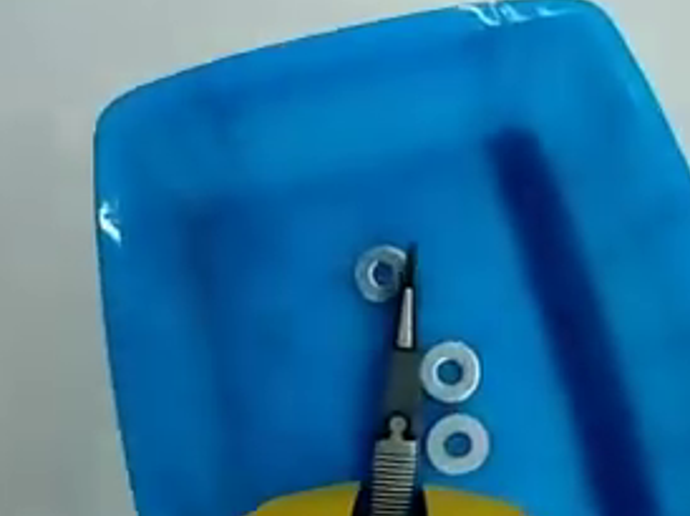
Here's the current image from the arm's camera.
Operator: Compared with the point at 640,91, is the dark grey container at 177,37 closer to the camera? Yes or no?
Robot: Not visible
Operator: At which pixel can you see the blue container, and how far away, in cm?
Robot: 255,167, 14.0 cm
